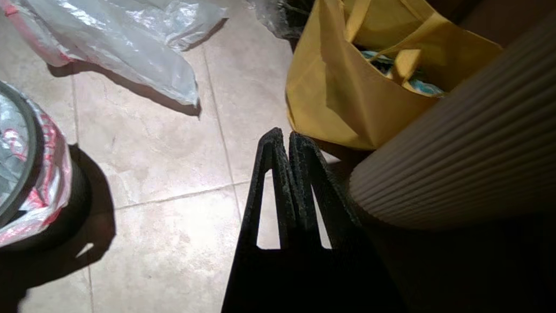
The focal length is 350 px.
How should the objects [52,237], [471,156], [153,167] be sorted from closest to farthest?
[471,156]
[52,237]
[153,167]

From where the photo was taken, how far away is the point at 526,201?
1.360ft

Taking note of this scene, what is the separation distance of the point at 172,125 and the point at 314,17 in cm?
37.6

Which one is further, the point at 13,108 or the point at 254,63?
the point at 254,63

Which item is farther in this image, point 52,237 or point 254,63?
point 254,63

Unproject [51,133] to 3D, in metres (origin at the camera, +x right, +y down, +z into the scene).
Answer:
(-0.313, -0.032, 0.457)

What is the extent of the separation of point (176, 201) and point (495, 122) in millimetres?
568

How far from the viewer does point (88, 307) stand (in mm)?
614

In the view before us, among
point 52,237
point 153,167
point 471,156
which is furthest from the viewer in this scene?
point 153,167

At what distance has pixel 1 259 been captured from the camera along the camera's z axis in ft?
2.02

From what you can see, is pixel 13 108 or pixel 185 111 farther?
pixel 185 111

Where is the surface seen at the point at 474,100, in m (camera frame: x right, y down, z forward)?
(0.196, -0.057, 0.356)

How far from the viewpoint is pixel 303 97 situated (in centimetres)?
72.3

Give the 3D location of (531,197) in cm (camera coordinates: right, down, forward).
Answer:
(28.0, 4.5, 39.7)

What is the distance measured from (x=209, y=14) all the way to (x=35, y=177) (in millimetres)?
535

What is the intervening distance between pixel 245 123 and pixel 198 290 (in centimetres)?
36.2

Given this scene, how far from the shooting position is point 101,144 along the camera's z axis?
71.5 cm

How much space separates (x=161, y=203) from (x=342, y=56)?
1.475 ft

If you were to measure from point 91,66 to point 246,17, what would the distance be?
0.39 m

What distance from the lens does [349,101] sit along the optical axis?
63.3cm

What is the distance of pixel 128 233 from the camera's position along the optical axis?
66.7cm

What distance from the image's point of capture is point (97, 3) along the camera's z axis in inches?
24.15

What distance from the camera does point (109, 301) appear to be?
62.3 cm
